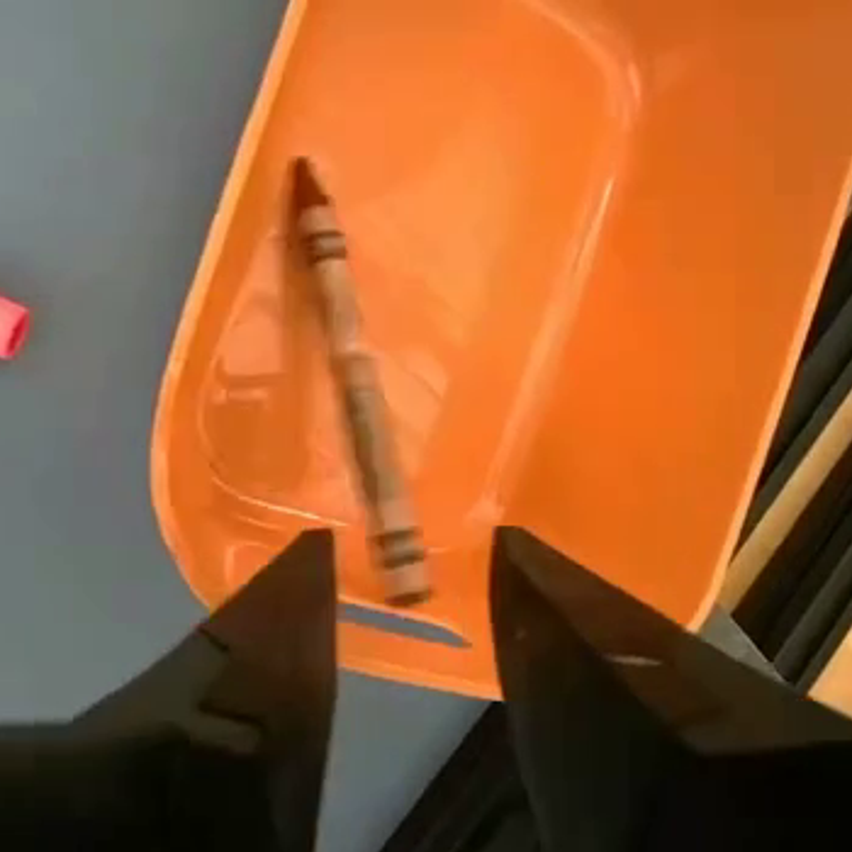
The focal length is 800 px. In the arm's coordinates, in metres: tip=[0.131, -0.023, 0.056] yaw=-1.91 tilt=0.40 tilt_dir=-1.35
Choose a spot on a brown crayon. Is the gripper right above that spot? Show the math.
Brown crayon: pixel (351, 376)
Where the gripper would land: (293, 477)
Offset right in the picture ≈ 0.010 m
Offset up in the picture ≈ 0.022 m
Picture right, in the arm's axes = (cos(yaw), sin(yaw)) = (cos(-1.91), sin(-1.91)) = (-0.333, -0.943)
Picture up, in the arm's axes = (-sin(yaw), cos(yaw)) = (0.943, -0.333)
Move = offset right × picture right + offset up × picture up = 0.010 × (-0.333, -0.943) + 0.022 × (0.943, -0.333) = (0.017, -0.017) m
New position = tip + move = (0.131, -0.023) + (0.017, -0.017) = (0.148, -0.040) m
Length of the move = √(0.017² + (-0.017)²) = 0.024 m
Lined up (within 0.02 m)? 0.024 ≥ 0.02, so no
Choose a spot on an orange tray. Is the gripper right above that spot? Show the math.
Orange tray: pixel (712, 271)
Where the gripper would land: (293, 477)
Offset right in the picture ≈ 0.081 m
Offset up in the picture ≈ 0.043 m
Picture right, in the arm's axes = (cos(yaw), sin(yaw)) = (cos(-1.91), sin(-1.91)) = (-0.333, -0.943)
Picture up, in the arm's axes = (-sin(yaw), cos(yaw)) = (0.943, -0.333)
Move = offset right × picture right + offset up × picture up = 0.081 × (-0.333, -0.943) + 0.043 × (0.943, -0.333) = (0.014, -0.091) m
New position = tip + move = (0.131, -0.023) + (0.014, -0.091) = (0.145, -0.114) m
Length of the move = √(0.014² + (-0.091)²) = 0.092 m
Lined up (within 0.02 m)? 0.092 ≥ 0.02, so no
